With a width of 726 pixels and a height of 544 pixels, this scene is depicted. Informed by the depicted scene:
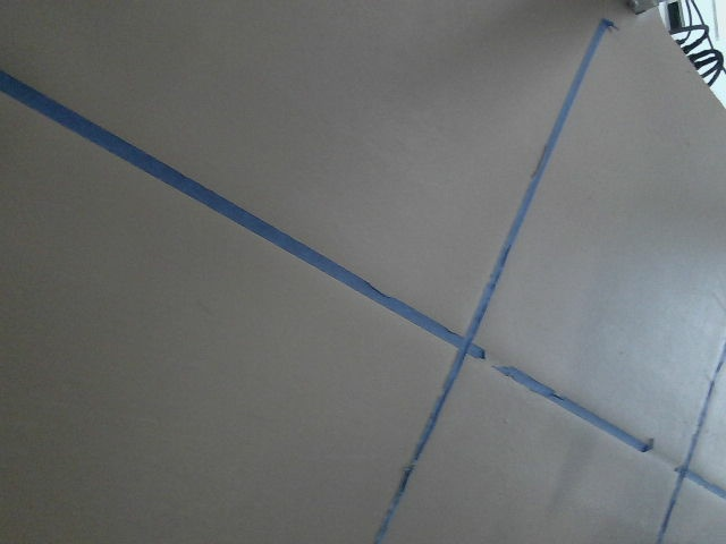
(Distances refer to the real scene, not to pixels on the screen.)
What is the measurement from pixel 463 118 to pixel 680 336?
403 millimetres

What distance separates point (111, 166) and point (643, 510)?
65.4cm

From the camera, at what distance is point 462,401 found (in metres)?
0.453

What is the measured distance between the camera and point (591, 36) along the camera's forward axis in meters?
0.508

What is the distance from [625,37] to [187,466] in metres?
0.561

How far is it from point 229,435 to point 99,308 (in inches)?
4.61

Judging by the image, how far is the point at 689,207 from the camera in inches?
24.24

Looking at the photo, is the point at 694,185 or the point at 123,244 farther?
the point at 694,185

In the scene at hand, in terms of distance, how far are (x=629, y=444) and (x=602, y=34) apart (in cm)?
43.5

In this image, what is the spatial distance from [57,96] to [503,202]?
0.341 meters

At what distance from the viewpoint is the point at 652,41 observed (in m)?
0.558

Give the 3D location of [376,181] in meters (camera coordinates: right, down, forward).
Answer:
(0.009, -0.070, 0.395)

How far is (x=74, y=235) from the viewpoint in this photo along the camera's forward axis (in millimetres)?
296

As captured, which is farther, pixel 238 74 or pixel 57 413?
pixel 238 74

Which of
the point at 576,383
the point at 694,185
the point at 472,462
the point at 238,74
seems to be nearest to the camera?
the point at 238,74

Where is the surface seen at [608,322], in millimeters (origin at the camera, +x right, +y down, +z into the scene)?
(256, 50, 552)

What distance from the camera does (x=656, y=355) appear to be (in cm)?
60.1

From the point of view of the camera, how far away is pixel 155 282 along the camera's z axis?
0.320m

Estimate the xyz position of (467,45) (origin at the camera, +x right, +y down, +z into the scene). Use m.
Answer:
(0.085, -0.188, 0.432)

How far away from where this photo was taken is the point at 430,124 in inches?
16.44

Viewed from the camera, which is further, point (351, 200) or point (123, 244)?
point (351, 200)

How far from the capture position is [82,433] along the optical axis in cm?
30.5

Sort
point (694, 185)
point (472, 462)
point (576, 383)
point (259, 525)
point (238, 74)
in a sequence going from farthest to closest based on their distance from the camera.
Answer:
point (694, 185) > point (576, 383) > point (472, 462) > point (259, 525) > point (238, 74)
